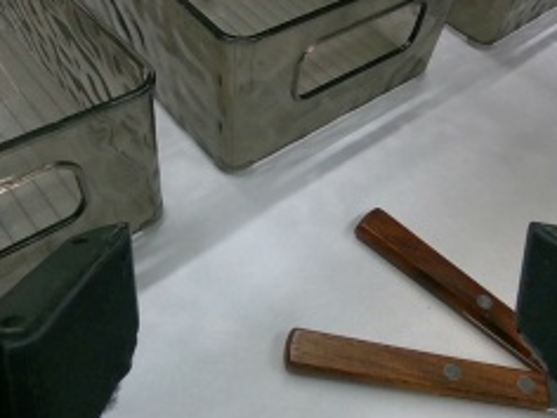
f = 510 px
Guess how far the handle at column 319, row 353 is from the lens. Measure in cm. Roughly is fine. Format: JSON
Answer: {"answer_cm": 19}
